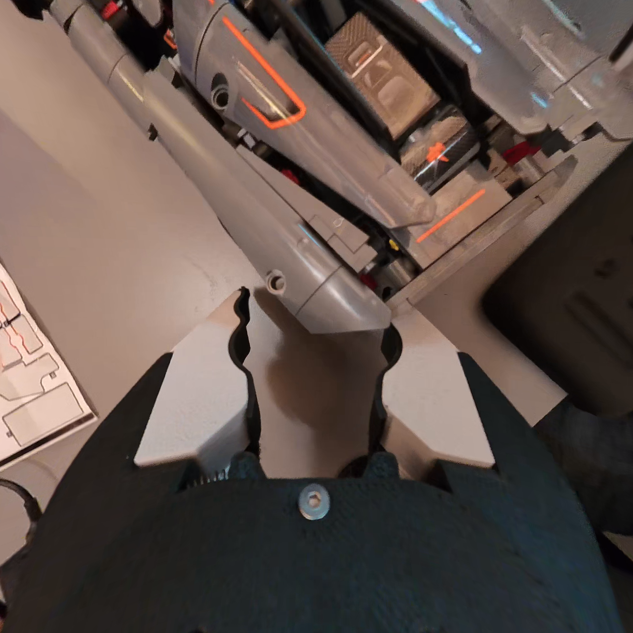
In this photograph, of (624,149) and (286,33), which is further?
(624,149)

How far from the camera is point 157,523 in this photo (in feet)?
0.152

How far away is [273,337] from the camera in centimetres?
16.3

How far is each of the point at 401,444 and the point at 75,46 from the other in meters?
0.186

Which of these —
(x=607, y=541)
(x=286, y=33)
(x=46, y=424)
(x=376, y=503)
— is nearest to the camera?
(x=376, y=503)

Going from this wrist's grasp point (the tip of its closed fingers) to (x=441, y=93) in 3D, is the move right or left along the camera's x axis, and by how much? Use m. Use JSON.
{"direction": "right", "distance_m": 0.034}

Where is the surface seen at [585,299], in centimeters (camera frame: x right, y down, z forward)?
(13.5, -0.8, 13.3)

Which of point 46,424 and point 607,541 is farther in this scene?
point 607,541

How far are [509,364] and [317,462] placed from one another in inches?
5.22

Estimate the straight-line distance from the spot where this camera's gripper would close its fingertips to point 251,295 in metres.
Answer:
0.041

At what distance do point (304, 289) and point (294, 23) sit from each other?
0.067 metres

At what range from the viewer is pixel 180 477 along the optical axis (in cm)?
5.6

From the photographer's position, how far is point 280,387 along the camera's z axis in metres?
0.167

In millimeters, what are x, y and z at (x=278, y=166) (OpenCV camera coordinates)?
(-12, -48, 86)

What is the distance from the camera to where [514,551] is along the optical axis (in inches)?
1.70

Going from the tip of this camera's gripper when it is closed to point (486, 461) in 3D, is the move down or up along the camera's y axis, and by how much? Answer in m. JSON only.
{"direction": "down", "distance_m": 0.048}

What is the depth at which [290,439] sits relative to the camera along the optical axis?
17.0 cm

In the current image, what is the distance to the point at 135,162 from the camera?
0.154 metres

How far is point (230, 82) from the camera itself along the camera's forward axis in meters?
0.079

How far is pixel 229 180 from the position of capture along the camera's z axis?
82 mm

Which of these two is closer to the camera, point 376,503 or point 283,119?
point 376,503

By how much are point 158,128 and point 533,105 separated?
4.32 inches

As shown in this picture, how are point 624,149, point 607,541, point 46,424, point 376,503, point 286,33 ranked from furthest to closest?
point 607,541 → point 46,424 → point 624,149 → point 286,33 → point 376,503

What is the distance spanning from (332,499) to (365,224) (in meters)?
0.073

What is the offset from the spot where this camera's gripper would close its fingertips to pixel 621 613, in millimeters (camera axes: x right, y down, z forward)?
(296, 304, 107)

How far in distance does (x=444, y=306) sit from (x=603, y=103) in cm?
10.0

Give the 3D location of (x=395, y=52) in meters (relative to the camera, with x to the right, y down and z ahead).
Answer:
(0.021, -0.069, 0.069)
